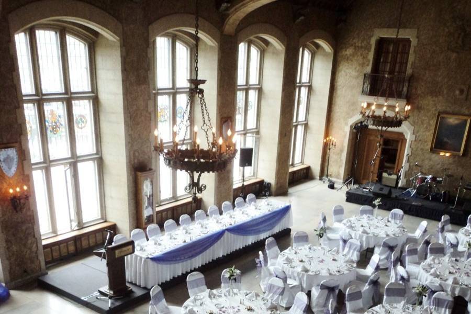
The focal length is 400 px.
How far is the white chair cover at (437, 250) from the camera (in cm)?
836.7
